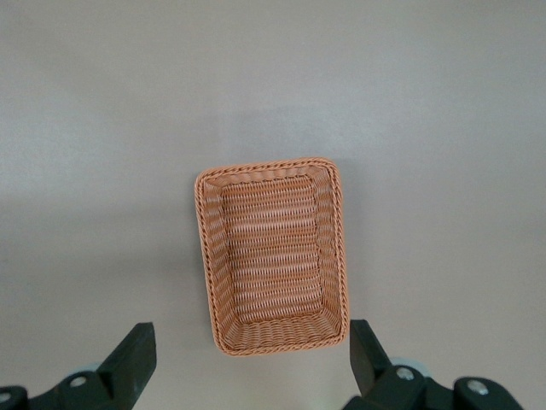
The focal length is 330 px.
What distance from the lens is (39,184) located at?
60.8 cm

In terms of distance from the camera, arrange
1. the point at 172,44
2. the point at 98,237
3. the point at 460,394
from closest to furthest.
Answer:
the point at 460,394, the point at 172,44, the point at 98,237

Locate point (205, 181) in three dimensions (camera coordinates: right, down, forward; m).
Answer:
(-0.118, -0.042, 0.560)

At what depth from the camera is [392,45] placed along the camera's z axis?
58.3 cm

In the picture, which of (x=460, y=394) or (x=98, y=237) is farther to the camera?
(x=98, y=237)

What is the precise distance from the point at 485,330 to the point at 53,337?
2.838 ft

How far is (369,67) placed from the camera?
0.588m

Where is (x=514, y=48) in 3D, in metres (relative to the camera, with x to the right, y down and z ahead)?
(0.429, -0.283, 0.586)

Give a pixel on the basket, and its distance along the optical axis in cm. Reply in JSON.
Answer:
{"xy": [212, 256], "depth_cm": 58.3}

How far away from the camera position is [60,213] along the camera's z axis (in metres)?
0.616

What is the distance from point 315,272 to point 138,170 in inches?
15.09

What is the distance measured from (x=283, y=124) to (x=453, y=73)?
1.050 ft

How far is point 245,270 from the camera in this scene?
635 mm

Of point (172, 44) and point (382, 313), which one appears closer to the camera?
point (172, 44)

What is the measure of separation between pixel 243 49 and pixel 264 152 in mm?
185

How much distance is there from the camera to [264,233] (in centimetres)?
62.5

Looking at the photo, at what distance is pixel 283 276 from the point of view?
0.637 m

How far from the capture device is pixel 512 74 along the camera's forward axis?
592mm
